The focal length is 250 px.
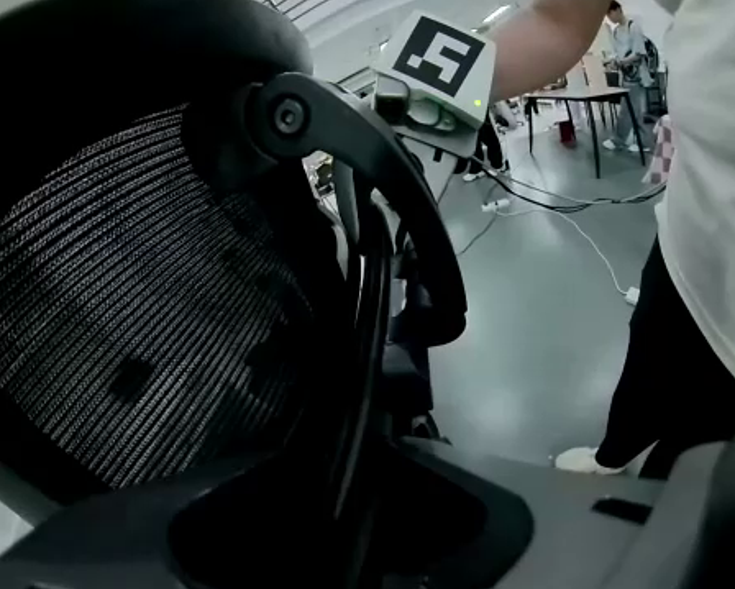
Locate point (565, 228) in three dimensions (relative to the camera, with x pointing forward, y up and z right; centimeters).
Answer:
(141.8, 44.4, 131.4)

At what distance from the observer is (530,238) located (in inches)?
59.39

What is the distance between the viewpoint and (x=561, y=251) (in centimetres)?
130.2

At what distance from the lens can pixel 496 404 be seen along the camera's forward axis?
907 millimetres

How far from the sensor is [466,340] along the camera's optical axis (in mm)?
1203

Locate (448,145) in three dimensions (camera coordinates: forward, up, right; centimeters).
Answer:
(20.9, 13.8, 7.7)

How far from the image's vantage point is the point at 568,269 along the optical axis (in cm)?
119.3

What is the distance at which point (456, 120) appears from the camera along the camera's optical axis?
20.0cm

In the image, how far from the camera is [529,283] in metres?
1.268

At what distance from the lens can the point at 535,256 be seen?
4.507ft

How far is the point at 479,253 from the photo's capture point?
1635 mm
